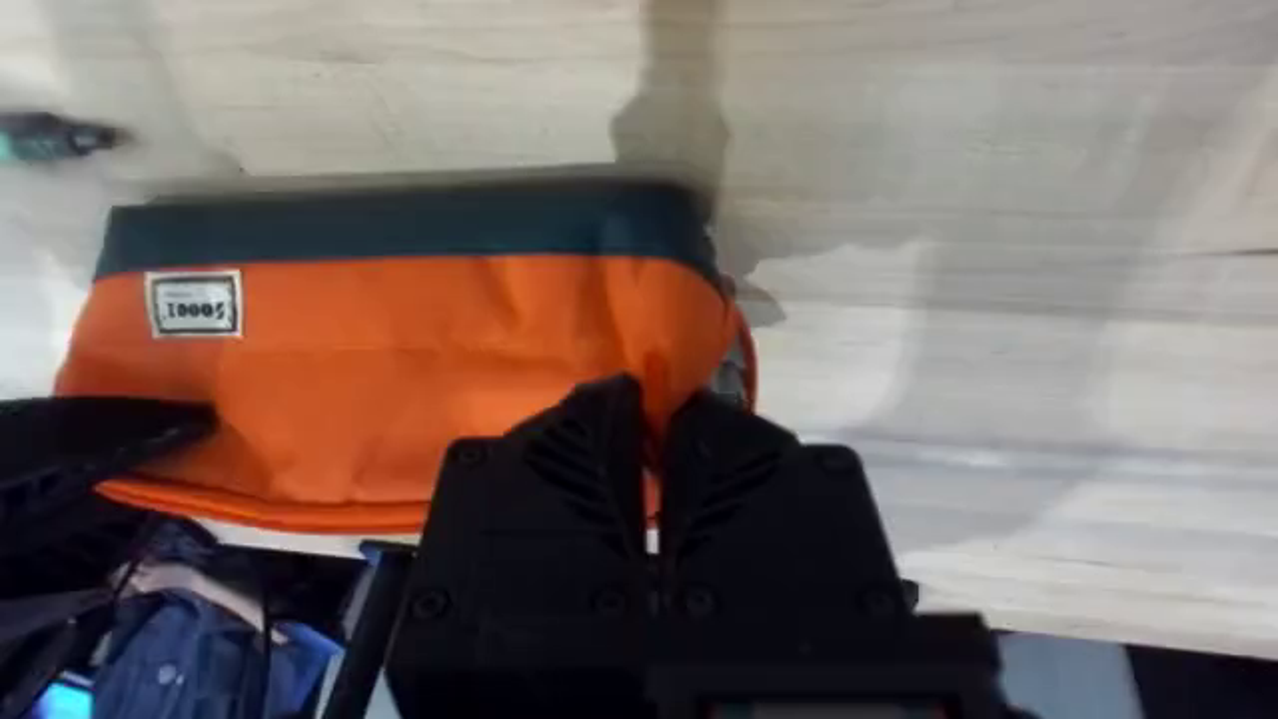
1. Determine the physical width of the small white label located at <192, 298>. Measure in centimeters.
2.0 centimeters
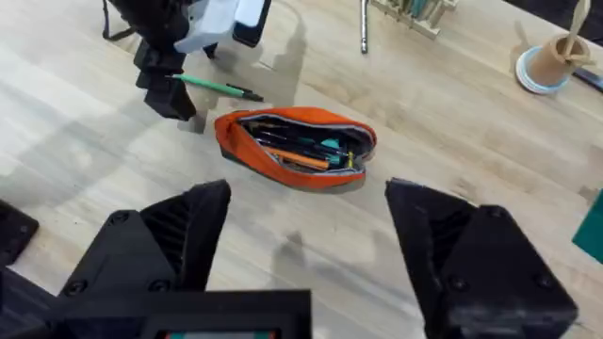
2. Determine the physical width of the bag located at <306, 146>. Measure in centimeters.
10.7 centimeters
